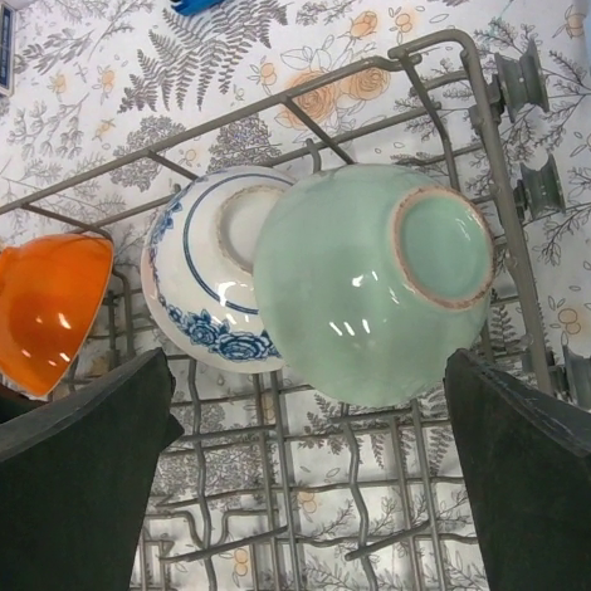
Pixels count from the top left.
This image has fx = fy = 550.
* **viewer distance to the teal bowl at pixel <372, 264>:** 21.1 cm
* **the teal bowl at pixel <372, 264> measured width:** 9.9 cm
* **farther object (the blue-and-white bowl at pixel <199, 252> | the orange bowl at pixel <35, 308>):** the orange bowl
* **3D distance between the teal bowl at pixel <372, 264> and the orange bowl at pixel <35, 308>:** 22.8 cm
